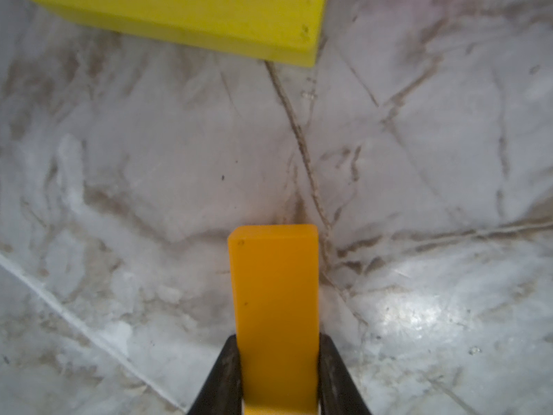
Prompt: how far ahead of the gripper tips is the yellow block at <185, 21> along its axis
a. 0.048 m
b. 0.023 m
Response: b

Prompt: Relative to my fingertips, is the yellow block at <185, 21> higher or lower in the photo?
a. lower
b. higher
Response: b

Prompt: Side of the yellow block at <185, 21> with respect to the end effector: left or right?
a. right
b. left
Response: b

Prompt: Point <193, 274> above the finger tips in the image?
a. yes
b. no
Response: a

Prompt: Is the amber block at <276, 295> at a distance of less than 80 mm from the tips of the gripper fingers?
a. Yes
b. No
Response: a

